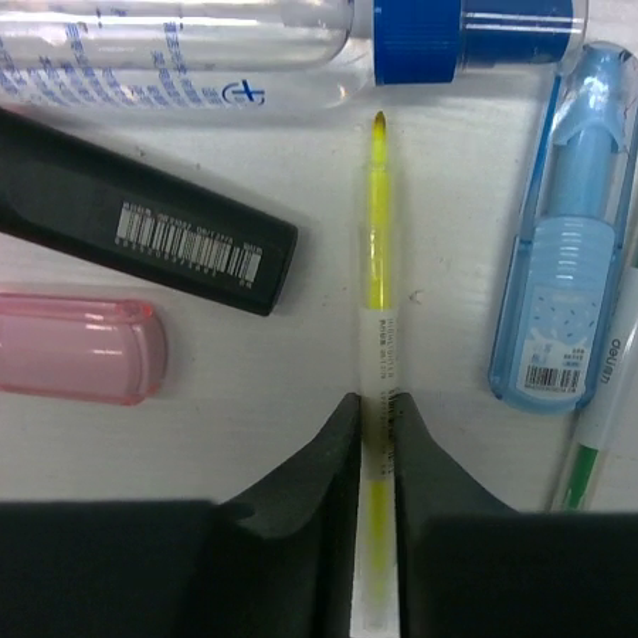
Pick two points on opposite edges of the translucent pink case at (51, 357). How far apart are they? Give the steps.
Real size ≈ 2.6 cm
Endpoints: (49, 395), (56, 295)
Size in the image = √((56 - 49)² + (395 - 295)²) = 100 px
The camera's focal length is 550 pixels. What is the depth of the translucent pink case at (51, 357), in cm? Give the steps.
Distance = focal length · real size / size in the image = 550 · 2.6 / 100 = 14.3 cm
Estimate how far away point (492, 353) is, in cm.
14.2
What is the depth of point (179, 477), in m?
0.159
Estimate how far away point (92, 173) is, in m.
0.121
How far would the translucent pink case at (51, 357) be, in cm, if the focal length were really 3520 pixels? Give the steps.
Distance = focal length · real size / size in the image = 3520 · 2.6 / 100 = 91.5 cm
